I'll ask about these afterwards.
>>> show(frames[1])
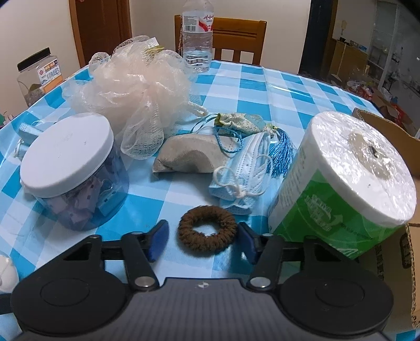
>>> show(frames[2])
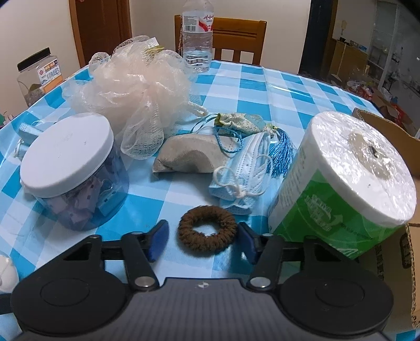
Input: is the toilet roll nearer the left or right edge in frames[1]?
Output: right
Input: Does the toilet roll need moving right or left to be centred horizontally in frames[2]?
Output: left
